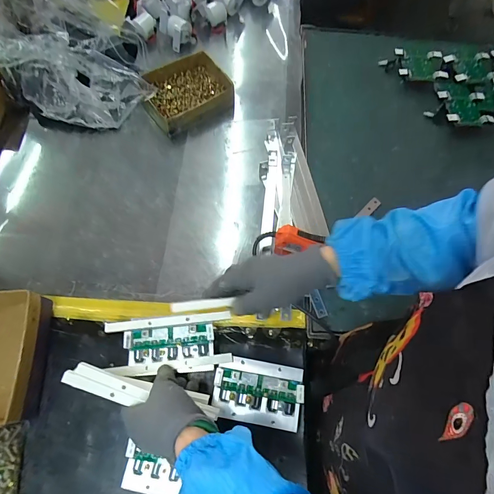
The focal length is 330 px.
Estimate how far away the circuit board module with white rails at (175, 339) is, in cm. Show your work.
Edges: (104, 369), (231, 356)
Actual size ~ 18.2 cm
Size in pixels = sqrt((231 - 104)**2 + (369 - 356)**2) = 128 px
Depth = focal length * actual size / size in pixels = 330 * 18.2 / 128 = 46.9 cm
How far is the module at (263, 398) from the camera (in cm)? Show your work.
Edges: (213, 383), (303, 401)
Actual size ~ 12.6 cm
Size in pixels = sqrt((303 - 213)**2 + (401 - 383)**2) = 92 px
Depth = focal length * actual size / size in pixels = 330 * 12.6 / 92 = 45.2 cm
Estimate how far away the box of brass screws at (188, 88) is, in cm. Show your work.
Edges: (145, 110), (227, 75)
Actual size ~ 18.7 cm
Size in pixels = sqrt((227 - 145)**2 + (110 - 75)**2) = 89 px
Depth = focal length * actual size / size in pixels = 330 * 18.7 / 89 = 69.3 cm
